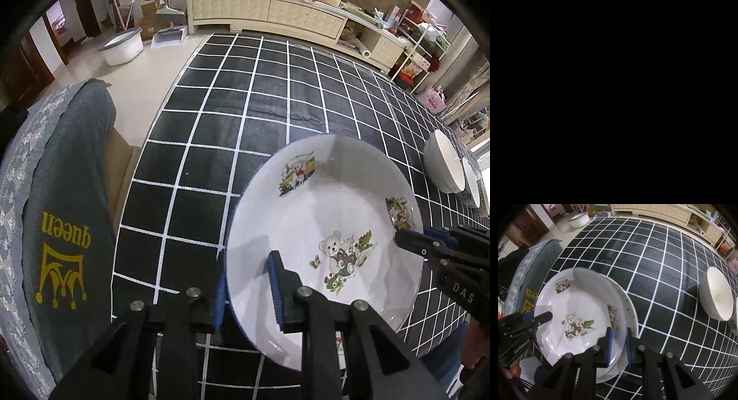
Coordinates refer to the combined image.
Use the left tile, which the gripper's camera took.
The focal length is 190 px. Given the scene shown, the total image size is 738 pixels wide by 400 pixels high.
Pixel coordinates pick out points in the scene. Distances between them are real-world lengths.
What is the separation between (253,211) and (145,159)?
0.13 metres

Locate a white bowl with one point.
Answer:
[443,162]

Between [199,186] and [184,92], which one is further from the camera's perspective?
[184,92]

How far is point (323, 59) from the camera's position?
0.26 metres

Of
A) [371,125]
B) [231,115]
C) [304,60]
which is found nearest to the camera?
[231,115]

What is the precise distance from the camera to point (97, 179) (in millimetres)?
330

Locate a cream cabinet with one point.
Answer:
(263, 15)

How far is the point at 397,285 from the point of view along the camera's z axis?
12.0cm

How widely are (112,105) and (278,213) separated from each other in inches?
19.50

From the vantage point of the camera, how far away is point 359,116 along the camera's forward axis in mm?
217

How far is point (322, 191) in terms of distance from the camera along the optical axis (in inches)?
5.48

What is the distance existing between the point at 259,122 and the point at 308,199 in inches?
4.30

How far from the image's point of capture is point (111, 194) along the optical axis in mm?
401

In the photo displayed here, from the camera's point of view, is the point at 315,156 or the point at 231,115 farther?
the point at 231,115

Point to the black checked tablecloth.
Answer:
(232, 116)

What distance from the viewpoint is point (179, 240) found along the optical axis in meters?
0.15

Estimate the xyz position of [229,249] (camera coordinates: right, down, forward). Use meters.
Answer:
(-0.009, 0.022, 0.096)

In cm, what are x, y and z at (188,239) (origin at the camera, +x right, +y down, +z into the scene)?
(-5.1, 2.8, 15.4)

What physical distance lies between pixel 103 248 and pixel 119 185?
0.612ft

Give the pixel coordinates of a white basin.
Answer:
(122, 46)

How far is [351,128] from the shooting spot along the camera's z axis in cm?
20.6
